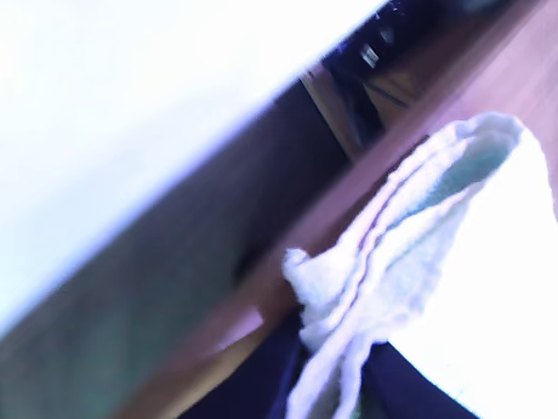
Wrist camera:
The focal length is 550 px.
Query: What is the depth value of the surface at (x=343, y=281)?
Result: Roughly 4.7 inches.
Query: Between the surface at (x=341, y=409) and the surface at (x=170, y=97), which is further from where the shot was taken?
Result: The surface at (x=170, y=97).
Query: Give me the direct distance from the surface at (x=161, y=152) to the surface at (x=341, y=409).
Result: Roughly 2.5 inches.
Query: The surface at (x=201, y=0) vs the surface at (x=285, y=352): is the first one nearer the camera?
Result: No.
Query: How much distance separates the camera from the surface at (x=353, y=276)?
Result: Roughly 4.7 inches.
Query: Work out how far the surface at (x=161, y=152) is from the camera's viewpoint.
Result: Roughly 4.7 inches.
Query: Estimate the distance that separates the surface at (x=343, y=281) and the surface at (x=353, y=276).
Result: Roughly 0.1 inches.
